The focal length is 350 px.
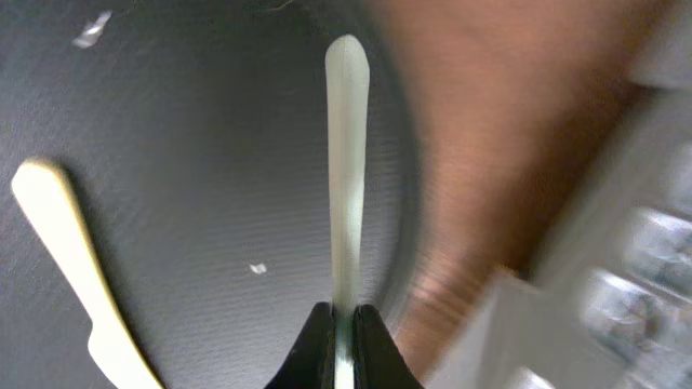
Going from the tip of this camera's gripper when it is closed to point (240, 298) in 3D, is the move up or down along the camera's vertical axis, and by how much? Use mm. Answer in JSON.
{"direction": "down", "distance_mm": 32}

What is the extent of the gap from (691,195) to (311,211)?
0.667 feet

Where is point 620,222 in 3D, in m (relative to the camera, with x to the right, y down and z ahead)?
(0.162, 0.017, 0.203)

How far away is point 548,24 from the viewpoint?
213 millimetres

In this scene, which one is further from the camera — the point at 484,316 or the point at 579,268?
the point at 484,316

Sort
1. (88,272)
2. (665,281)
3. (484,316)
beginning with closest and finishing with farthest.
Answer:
(665,281) → (88,272) → (484,316)

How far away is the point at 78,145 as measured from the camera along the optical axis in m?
0.184

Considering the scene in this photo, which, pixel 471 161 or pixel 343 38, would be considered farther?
pixel 471 161

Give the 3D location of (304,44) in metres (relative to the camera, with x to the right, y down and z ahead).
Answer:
(-0.021, -0.080, 0.189)

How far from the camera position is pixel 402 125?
205mm

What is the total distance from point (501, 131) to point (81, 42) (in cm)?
24.0

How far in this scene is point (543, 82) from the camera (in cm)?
22.1

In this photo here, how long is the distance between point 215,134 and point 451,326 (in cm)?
20.8

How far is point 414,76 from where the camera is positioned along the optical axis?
8.16 inches

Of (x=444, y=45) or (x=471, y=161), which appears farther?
(x=471, y=161)

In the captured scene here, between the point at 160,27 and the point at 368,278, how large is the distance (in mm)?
185

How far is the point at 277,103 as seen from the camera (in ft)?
0.639

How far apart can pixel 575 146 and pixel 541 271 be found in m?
0.088

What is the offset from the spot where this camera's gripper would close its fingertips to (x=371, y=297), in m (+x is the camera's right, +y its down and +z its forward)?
(0.019, 0.034, 0.138)

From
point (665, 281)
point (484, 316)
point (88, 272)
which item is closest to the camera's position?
point (665, 281)

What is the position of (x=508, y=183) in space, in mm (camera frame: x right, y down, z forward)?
(111, -7, 235)

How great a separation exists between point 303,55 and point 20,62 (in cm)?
13.8

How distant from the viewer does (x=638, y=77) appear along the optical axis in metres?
0.231

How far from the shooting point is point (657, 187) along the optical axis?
0.192 metres

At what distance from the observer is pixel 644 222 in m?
0.192

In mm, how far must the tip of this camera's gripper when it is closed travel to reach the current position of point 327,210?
123

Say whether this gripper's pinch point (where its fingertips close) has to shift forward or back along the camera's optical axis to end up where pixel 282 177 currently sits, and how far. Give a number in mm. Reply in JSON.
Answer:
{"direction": "forward", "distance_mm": 111}
